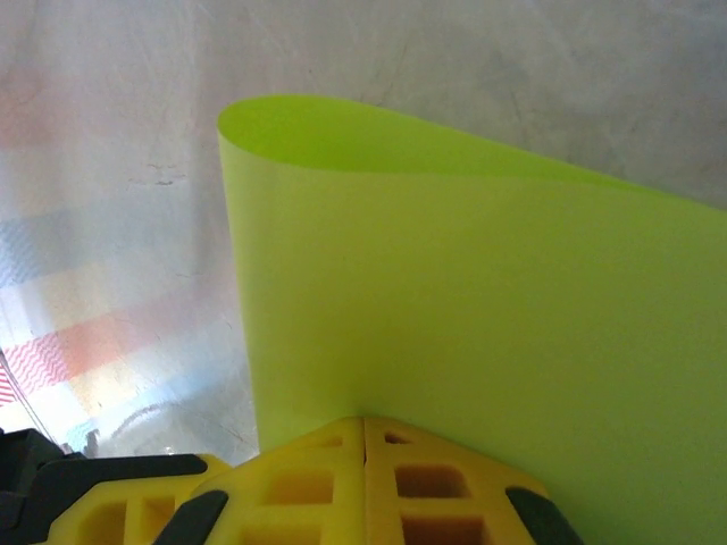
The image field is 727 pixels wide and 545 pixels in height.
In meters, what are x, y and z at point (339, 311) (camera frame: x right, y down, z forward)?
(-0.004, 0.007, 0.084)

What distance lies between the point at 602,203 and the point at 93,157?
15.9cm

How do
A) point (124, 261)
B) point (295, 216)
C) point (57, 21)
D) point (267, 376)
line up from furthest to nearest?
point (124, 261)
point (57, 21)
point (267, 376)
point (295, 216)

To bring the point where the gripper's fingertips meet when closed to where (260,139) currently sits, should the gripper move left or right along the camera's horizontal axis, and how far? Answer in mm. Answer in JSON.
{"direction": "left", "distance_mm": 19}

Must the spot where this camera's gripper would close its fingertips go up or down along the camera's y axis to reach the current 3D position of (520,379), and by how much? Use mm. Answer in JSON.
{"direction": "up", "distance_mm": 20}

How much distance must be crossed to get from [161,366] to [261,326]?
0.290 feet

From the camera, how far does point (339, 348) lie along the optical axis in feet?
0.29

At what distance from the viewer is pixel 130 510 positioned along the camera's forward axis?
0.11 metres

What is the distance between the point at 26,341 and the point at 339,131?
433 mm

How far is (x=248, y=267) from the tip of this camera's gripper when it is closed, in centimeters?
4.5

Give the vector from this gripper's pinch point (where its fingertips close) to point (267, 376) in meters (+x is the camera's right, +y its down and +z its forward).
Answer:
(-0.024, -0.010, 0.016)

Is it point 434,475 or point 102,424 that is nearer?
point 434,475

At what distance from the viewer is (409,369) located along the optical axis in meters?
0.08

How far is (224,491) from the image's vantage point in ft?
0.21

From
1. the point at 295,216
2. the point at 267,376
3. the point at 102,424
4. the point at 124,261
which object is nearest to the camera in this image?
the point at 295,216

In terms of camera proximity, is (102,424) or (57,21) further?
(102,424)

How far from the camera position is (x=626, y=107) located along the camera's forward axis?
0.155ft

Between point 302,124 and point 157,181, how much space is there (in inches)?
2.71

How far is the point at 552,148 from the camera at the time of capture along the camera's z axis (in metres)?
0.05

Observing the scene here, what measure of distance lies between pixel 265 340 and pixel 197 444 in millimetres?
94

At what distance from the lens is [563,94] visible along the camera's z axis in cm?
5.1

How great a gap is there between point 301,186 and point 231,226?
29mm

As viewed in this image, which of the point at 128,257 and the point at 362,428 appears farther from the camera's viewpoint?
the point at 128,257

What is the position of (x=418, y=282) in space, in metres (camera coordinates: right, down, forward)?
(0.009, 0.001, 0.070)

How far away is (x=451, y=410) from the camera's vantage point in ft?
0.25

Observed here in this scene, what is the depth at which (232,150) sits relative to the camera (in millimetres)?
88

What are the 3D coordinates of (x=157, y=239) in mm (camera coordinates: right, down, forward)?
(-62, -11, 137)
